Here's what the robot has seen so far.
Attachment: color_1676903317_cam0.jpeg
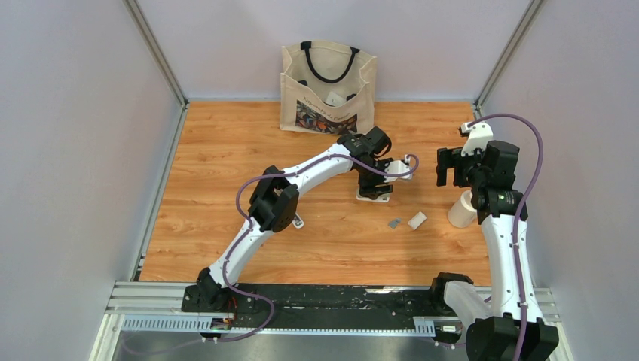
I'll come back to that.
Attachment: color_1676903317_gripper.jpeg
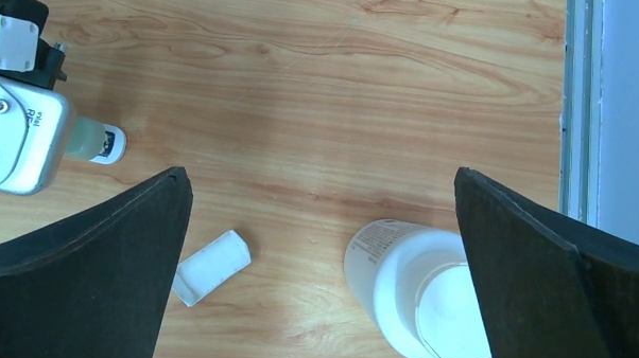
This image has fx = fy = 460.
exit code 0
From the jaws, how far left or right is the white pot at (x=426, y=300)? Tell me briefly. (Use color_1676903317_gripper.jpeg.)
5.2 cm right or so.
